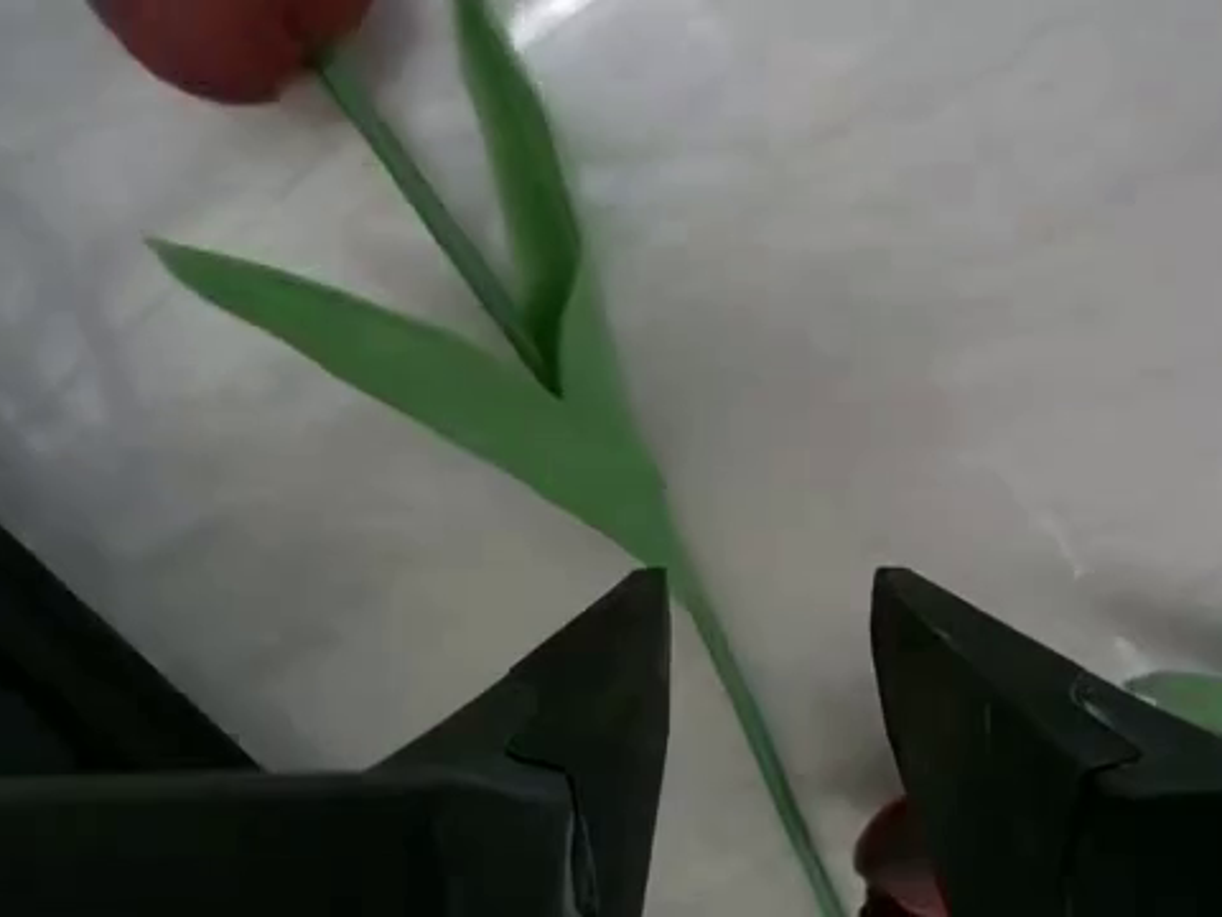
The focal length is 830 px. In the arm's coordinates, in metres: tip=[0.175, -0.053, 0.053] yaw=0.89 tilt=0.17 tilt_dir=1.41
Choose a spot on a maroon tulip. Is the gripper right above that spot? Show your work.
Maroon tulip: pixel (232, 39)
Spot straight below the gripper: (697, 475)
Error right in the image ≈ -0.072 m
Error up in the image ≈ 0.076 m
Image right, in the arm's axes = (cos(yaw), sin(yaw)) = (cos(0.89), sin(0.89)) = (0.629, 0.777)
Image up, in the arm's axes = (-sin(yaw), cos(yaw)) = (-0.777, 0.629)
Move = error right * image right + error up * image up = -0.072 * (0.629, 0.777) + 0.076 * (-0.777, 0.629) = (-0.104, -0.008) m
New position = tip + move = (0.175, -0.053) + (-0.104, -0.008) = (0.071, -0.061) m
Length of the move = sqrt((-0.104)^2 + (-0.008)^2) = 0.104 m
Lined up (within 0.02 m)? 0.104 >= 0.02, so no
